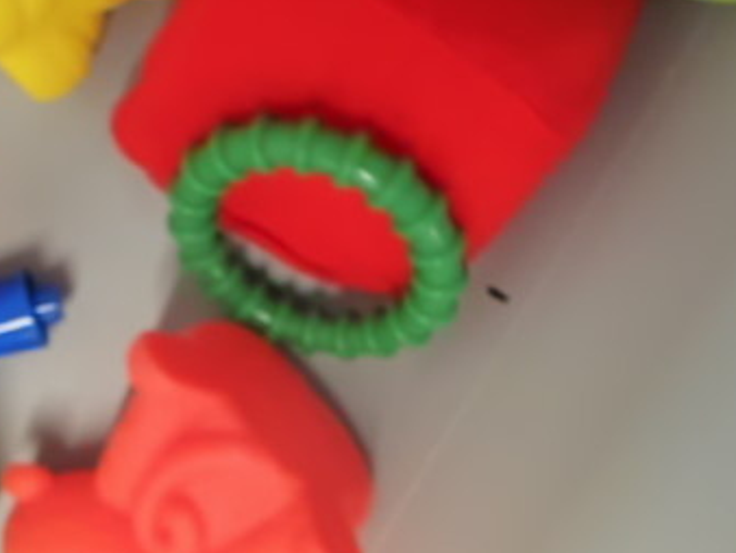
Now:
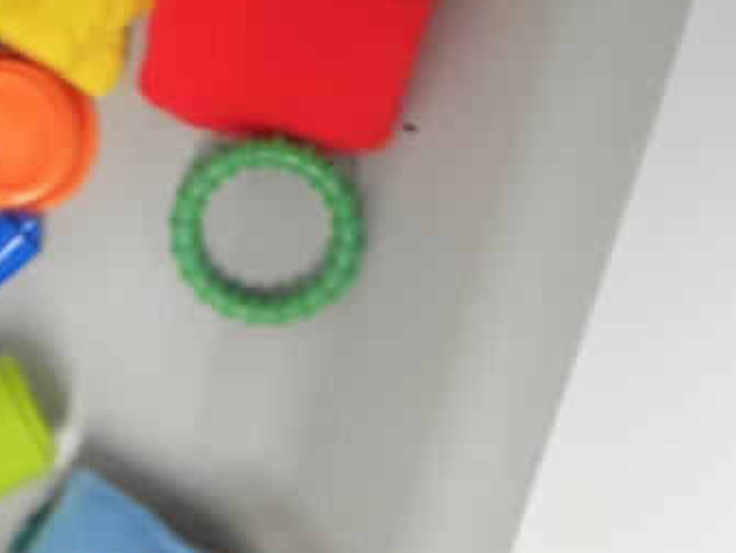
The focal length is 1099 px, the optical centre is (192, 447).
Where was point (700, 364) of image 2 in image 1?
out of view
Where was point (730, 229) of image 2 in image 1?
out of view
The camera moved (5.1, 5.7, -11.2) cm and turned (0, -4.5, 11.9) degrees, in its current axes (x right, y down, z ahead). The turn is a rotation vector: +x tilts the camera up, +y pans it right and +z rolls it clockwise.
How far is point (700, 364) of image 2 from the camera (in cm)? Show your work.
Match in image 1: out of view, so can't triangulate
Depth by eye: about 38.3 cm
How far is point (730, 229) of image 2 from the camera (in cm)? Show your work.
Match in image 1: out of view, so can't triangulate
Depth by eye: about 36.9 cm
